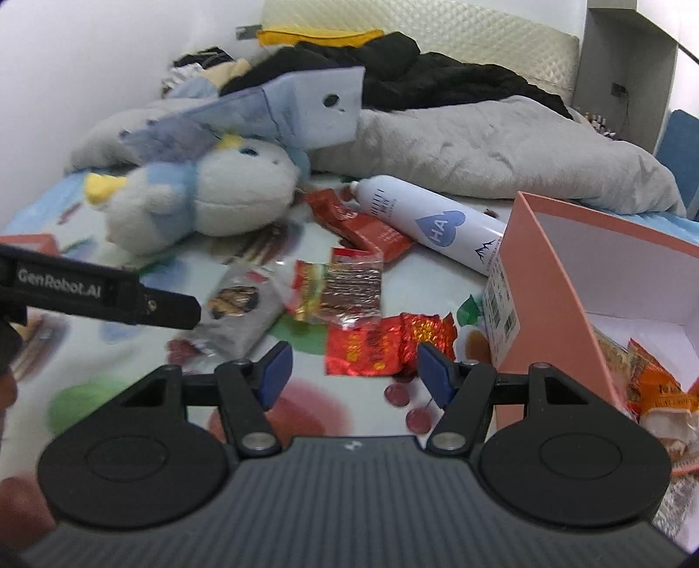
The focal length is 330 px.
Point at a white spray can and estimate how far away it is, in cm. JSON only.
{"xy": [437, 221], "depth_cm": 32.8}
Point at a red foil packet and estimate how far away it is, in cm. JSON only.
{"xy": [362, 229], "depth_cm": 35.4}
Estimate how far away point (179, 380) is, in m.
0.075
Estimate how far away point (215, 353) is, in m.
0.234
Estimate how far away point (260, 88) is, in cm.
29.0
